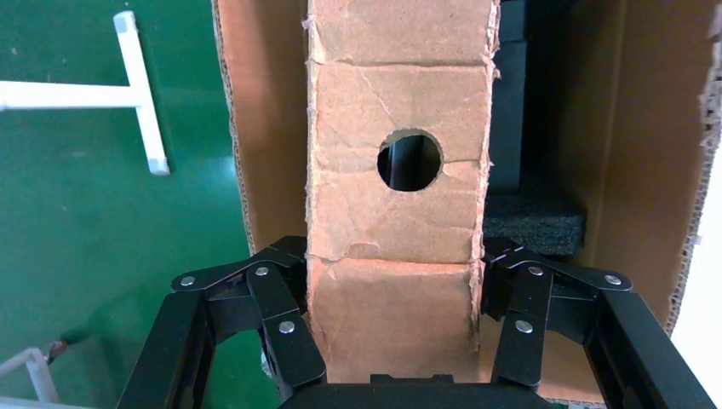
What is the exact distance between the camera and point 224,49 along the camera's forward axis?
0.22 m

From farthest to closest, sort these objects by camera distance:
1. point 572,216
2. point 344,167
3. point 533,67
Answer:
point 533,67, point 572,216, point 344,167

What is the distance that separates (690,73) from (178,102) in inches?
51.46

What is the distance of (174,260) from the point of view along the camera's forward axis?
1467mm

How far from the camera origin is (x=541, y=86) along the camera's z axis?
489 millimetres

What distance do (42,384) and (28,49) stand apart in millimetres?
1355

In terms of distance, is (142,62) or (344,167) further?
(142,62)

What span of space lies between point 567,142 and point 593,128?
0.213 ft

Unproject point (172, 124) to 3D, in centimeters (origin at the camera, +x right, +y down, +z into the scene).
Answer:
(-64.2, -28.5, 124.7)

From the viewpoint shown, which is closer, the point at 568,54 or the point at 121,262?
the point at 568,54

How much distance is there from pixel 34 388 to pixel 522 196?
2.13m

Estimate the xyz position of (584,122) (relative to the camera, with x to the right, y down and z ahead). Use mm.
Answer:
(224, -88, 371)

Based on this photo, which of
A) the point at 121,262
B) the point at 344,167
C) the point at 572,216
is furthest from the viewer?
the point at 121,262

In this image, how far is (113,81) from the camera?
49.28 inches

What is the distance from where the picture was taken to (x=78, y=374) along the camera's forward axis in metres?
1.77

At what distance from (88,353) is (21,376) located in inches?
10.44

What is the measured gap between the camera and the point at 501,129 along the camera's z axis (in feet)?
1.42

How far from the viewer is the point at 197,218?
136.6cm

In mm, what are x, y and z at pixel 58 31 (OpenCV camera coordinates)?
(-1011, -590, 1223)

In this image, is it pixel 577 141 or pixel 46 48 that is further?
pixel 46 48

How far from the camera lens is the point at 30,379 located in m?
1.58

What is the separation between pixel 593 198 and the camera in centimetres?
35.5

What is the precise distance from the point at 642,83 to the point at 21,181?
1.99 meters
